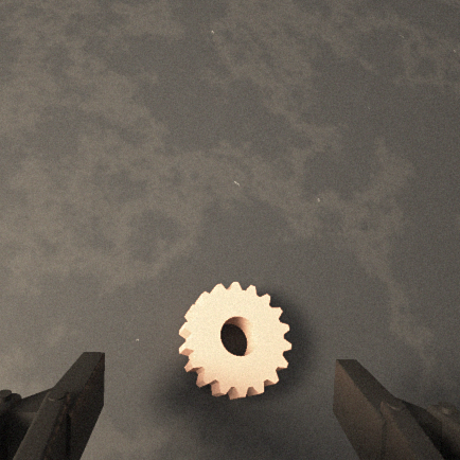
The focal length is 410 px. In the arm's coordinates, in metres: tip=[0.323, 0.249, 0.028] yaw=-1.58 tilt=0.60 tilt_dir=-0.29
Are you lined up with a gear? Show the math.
Gear: pixel (255, 332)
Spot straight below the gripper: (200, 390)
Error right in the picture ≈ 0.022 m
Error up in the picture ≈ 0.024 m
Picture right, in the arm's axes = (cos(yaw), sin(yaw)) = (cos(-1.58), sin(-1.58)) = (-0.009, -1.000)
Picture up, in the arm's axes = (-sin(yaw), cos(yaw)) = (1.000, -0.009)
Move = error right * picture right + error up * picture up = 0.022 * (-0.009, -1.000) + 0.024 * (1.000, -0.009) = (0.024, -0.022) m
Target = tip + move = (0.323, 0.249) + (0.024, -0.022) = (0.347, 0.227) m
Length of the move = sqrt(0.024^2 + (-0.022)^2) = 0.033 m
Lined up (within 0.02 m)? 0.033 >= 0.02, so no
